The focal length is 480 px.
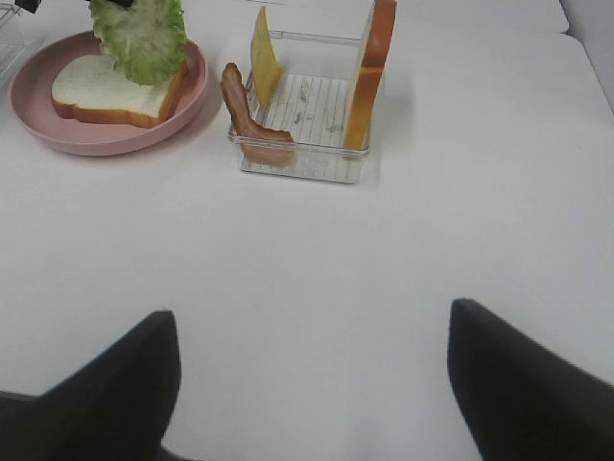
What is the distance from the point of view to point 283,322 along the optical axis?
0.372m

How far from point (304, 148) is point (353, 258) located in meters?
0.111

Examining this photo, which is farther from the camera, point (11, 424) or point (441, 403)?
point (441, 403)

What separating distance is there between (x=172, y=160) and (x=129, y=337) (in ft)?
1.310

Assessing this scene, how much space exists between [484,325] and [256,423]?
263 millimetres

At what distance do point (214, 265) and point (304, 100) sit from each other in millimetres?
237

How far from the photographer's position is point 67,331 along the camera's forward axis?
363 mm

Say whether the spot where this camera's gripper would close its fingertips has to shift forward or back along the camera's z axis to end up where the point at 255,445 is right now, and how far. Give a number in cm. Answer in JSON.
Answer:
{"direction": "forward", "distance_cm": 19.7}

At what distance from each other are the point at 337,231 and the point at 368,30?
17.7 centimetres

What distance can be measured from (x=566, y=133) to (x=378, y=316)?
0.312 metres

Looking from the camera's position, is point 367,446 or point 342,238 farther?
point 342,238

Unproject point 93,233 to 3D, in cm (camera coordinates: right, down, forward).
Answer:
(-18.6, 1.8, 42.1)

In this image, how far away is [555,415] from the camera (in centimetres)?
7.5

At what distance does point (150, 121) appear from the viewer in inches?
19.28

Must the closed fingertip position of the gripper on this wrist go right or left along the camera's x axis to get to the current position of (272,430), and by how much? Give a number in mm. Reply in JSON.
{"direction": "left", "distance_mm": 23}

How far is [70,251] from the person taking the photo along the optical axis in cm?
40.9

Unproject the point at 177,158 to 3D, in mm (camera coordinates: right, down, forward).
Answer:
(-130, -54, 481)

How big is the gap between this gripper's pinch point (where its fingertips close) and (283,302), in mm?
267

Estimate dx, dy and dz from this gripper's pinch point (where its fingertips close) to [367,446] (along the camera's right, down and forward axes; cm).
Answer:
(4.0, 12.2, 19.9)

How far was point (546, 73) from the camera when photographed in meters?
0.588

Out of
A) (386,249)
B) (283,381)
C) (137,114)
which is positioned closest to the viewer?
(283,381)

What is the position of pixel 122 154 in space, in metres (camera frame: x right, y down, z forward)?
(-0.185, -0.059, 0.482)

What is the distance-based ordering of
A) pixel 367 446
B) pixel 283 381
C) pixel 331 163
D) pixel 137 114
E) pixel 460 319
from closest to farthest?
pixel 460 319 < pixel 367 446 < pixel 283 381 < pixel 331 163 < pixel 137 114

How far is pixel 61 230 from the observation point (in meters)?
0.422

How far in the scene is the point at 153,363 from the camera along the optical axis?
101 mm

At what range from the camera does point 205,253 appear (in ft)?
1.349

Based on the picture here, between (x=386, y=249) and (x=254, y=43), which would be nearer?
(x=386, y=249)
